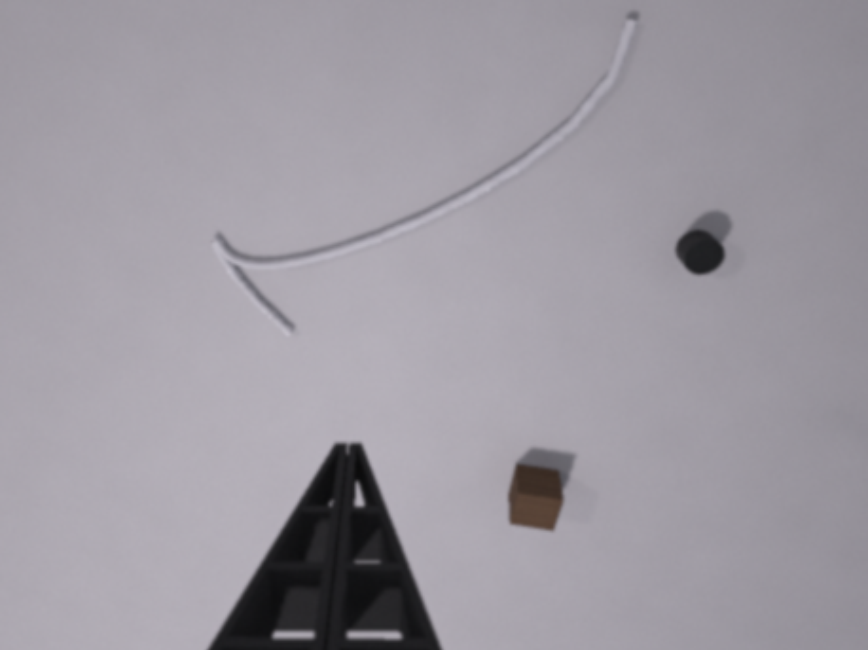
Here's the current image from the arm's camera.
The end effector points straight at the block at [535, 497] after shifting 13 cm right and 21 cm down.
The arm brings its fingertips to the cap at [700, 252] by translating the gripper 21 cm right, 0 cm up and 21 cm forward.
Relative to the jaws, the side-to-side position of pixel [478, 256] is 8 cm right.
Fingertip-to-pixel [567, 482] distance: 38 cm.
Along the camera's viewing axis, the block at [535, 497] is 45 cm out.
